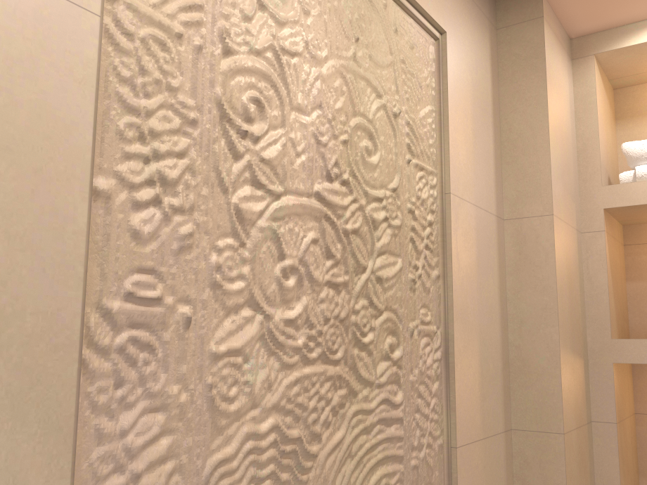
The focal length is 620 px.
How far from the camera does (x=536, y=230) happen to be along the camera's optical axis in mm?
1913

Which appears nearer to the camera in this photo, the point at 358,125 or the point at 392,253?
the point at 358,125

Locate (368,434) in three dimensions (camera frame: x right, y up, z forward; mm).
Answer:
(89, -384, 1248)

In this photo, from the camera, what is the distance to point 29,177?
2.16ft

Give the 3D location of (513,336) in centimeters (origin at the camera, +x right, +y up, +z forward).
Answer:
(58, -29, 191)

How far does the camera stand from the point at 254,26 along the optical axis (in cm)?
105

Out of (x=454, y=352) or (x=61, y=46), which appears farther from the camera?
(x=454, y=352)

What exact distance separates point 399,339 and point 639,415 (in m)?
1.47

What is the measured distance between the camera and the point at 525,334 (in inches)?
74.4

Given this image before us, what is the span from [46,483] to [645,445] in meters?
2.29

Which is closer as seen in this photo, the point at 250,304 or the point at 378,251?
the point at 250,304

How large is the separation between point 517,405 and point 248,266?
122 centimetres

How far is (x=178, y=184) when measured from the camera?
88 centimetres

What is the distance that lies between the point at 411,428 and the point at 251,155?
0.75 m

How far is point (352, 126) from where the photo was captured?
4.23 ft

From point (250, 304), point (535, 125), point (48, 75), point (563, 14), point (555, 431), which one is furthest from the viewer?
point (563, 14)

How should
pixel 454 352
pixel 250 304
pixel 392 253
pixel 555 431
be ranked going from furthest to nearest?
pixel 555 431
pixel 454 352
pixel 392 253
pixel 250 304

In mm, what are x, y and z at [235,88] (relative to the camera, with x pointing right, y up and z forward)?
(-140, 245, 996)

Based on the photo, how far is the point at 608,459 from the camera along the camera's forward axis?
6.72 feet

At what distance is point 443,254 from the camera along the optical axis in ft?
5.25

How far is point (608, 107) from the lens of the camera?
2.42 metres

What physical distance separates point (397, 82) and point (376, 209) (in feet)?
1.11

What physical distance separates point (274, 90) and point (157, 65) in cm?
26
